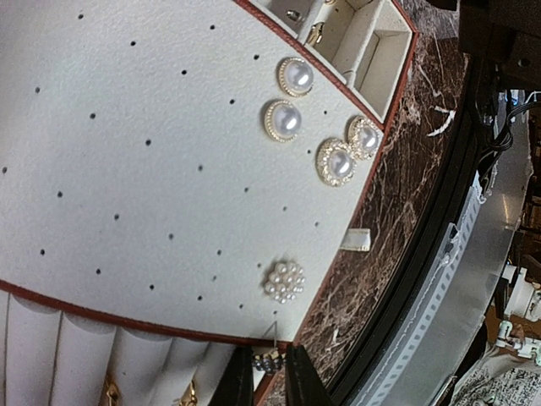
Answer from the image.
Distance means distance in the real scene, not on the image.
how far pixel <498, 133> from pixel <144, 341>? 0.385 m
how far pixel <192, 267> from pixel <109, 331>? 0.029 m
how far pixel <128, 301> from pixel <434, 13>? 0.247 m
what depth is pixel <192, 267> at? 0.074 m
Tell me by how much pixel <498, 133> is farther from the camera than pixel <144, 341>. 0.192 m
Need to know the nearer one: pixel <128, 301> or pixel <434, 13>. pixel <128, 301>
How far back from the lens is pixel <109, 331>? 0.062 m
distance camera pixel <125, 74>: 0.055 m
